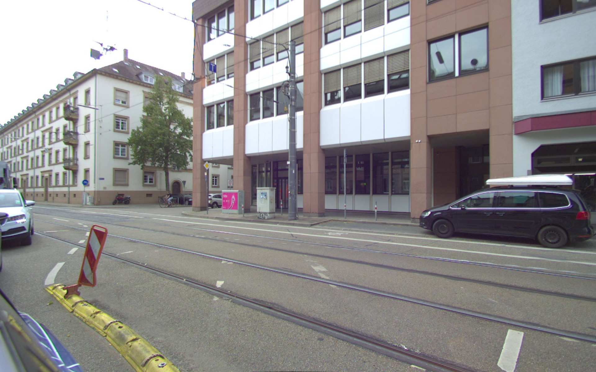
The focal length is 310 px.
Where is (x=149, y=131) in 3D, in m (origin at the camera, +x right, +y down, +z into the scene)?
(-15.69, -5.64, 33.75)

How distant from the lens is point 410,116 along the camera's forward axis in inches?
547

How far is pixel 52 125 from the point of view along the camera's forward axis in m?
46.7

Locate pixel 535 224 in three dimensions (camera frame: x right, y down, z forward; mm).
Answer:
(7043, 1133, 8999)

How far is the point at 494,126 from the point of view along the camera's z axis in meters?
11.8

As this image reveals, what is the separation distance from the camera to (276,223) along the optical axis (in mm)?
15465

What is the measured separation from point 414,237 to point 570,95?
276 inches

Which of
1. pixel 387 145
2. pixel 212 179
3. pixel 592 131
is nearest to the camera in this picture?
pixel 592 131

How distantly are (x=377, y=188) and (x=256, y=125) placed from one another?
8.53 m

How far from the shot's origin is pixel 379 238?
10.4m

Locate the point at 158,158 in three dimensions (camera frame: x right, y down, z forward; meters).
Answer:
(-14.67, -2.81, 33.70)

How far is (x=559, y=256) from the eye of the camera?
7.35 metres

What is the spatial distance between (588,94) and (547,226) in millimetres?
4951

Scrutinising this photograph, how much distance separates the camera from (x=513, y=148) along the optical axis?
1141cm

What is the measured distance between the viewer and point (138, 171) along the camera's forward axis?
39.3 m

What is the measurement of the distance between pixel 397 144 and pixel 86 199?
120 ft

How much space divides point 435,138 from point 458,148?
3.74 meters

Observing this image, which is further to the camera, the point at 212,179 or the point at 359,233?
the point at 212,179

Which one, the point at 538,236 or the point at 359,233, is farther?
the point at 359,233

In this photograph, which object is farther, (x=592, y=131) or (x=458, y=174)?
(x=458, y=174)

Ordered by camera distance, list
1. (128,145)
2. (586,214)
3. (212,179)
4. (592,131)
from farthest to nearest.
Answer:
(212,179), (128,145), (592,131), (586,214)

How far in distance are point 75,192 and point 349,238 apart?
138 ft

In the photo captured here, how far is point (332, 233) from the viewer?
462 inches
